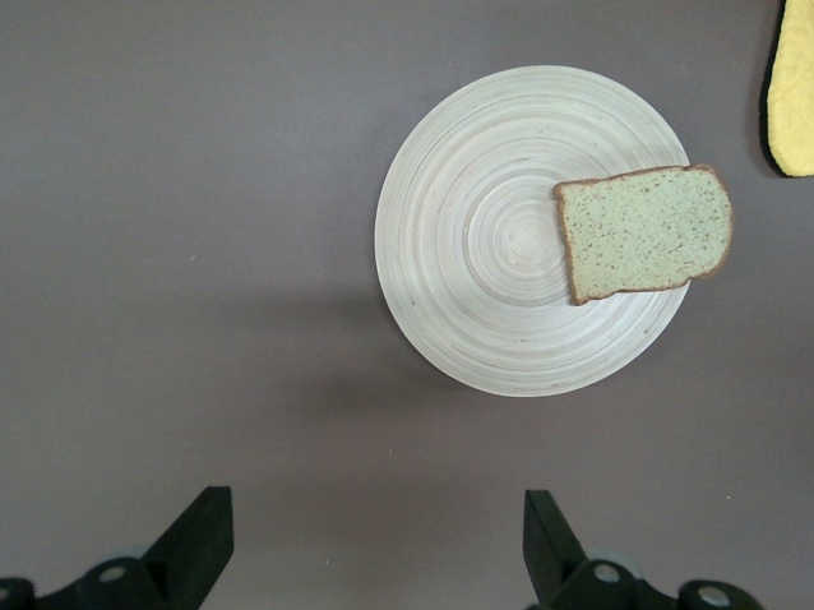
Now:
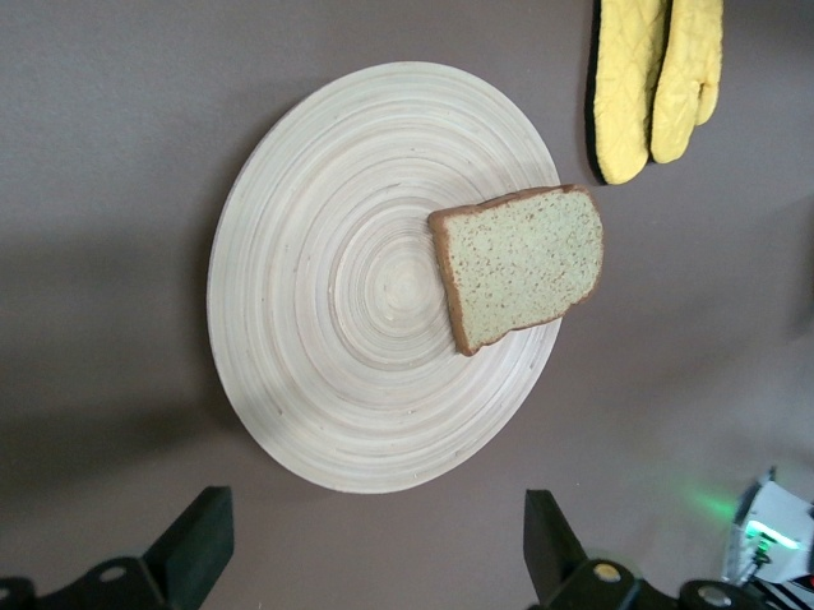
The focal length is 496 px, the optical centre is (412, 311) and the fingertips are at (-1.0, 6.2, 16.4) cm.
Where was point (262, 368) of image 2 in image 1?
[406, 270]
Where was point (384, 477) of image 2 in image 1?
[485, 380]
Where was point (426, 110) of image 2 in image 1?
[553, 101]
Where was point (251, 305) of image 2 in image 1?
[404, 227]
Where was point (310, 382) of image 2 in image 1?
[440, 291]
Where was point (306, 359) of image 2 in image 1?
[440, 274]
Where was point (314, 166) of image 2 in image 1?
[457, 140]
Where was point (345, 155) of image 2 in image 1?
[482, 133]
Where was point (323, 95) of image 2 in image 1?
[466, 90]
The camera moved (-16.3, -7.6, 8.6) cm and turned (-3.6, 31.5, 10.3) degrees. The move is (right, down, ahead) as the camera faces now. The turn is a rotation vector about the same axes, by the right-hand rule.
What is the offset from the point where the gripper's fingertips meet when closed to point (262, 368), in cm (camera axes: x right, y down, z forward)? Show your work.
Same point in image 1: (406, 270)
Lens distortion: small
With the camera's turn undone = (406, 270) rotated by (3.6, -31.5, -10.3) degrees = (87, 257)
Disparity in x = 87 - 262 = -175 px
Pixels from centre = 87 - 412 = -325 px
Depth = (focal length · move right - pixels from centre · move ahead) / disparity = (496 · (-16.3) - (-325) · 8.6) / (-175) = (-8084.8 - (-2795)) / (-175) = -5289.8 / (-175) = 30.2 cm
Right of the camera = (x - centre x) · depth / focal length = (262 - 412) · 30.2 / 496 = -9.1 cm
Down from the camera = (y - centre y) · depth / focal length = (368 - 311) · 30.2 / 496 = 3.5 cm
From the fingertips = (right, down, depth) - fingertips = (-9.1, 3.5, 30.2) - (-1.0, 6.2, 16.4) = (-8.1, -2.7, 13.8) cm
Between the fingers? no
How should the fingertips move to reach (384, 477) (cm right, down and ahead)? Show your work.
Same point in image 1: (485, 380)
Lens distortion: small
With the camera's turn undone = (485, 380) rotated by (3.6, -31.5, -10.3) degrees = (212, 363)
Disparity in x = 212 - 384 = -172 px
Pixels from centre = 212 - 412 = -200 px
Depth = (focal length · move right - pixels from centre · move ahead) / disparity = (496 · (-16.3) - (-200) · 8.6) / (-172) = (-8084.8 - (-1720)) / (-172) = -6364.8 / (-172) = 37.0 cm
Right of the camera = (x - centre x) · depth / focal length = (384 - 412) · 37.0 / 496 = -2.1 cm
Down from the camera = (y - centre y) · depth / focal length = (477 - 311) · 37.0 / 496 = 12.4 cm
From the fingertips = (right, down, depth) - fingertips = (-2.1, 12.4, 37.0) - (-1.0, 6.2, 16.4) = (-1.1, 6.2, 20.6) cm
Between the fingers? no
